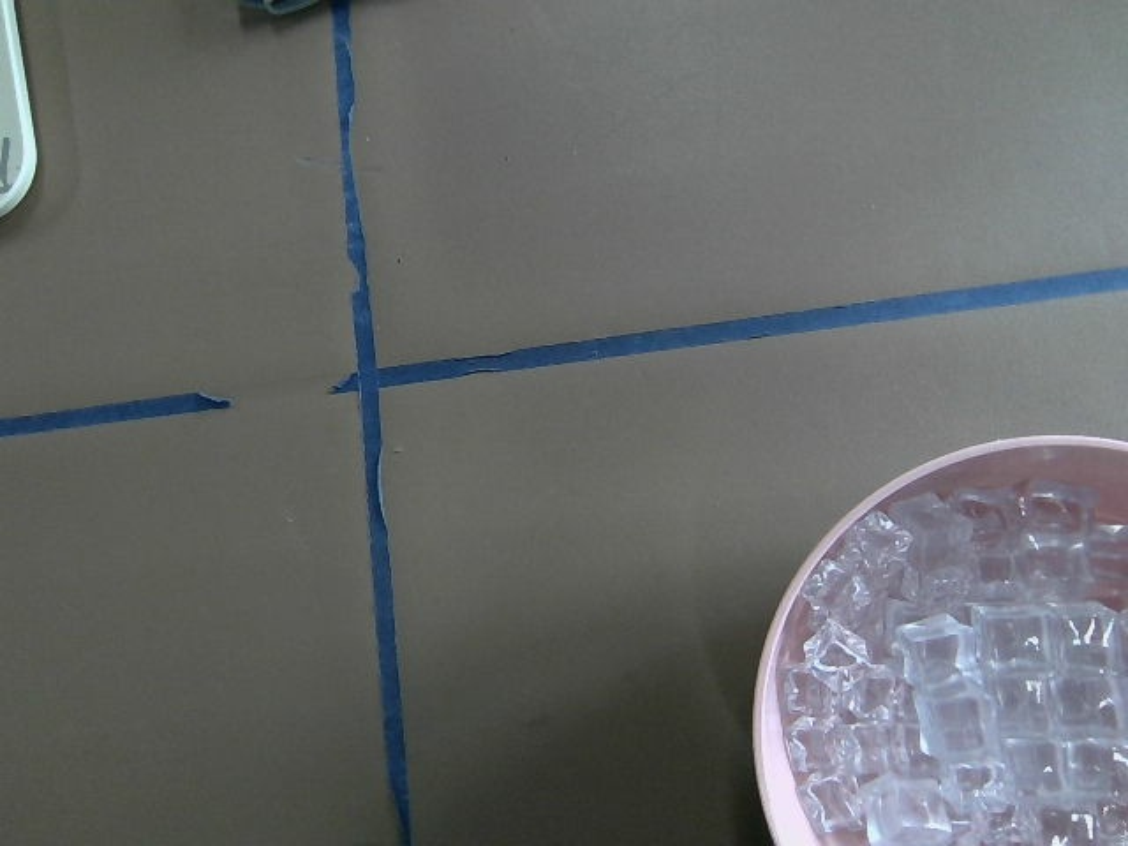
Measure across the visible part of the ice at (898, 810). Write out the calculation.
Actual span ≈ 2.9 cm
Edge pixels: (866, 810), (945, 810)
Apparent span = 945 - 866 = 79 px
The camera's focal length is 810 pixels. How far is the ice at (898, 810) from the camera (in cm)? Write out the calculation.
Depth = focal length × actual span / apparent span = 810 × 2.9 / 79 = 29.7 cm
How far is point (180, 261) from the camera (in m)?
0.429
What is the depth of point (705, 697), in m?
0.376
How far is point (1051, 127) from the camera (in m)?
0.376
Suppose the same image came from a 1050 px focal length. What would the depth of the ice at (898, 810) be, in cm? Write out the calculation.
Depth = focal length × actual span / apparent span = 1050 × 2.9 / 79 = 38.5 cm
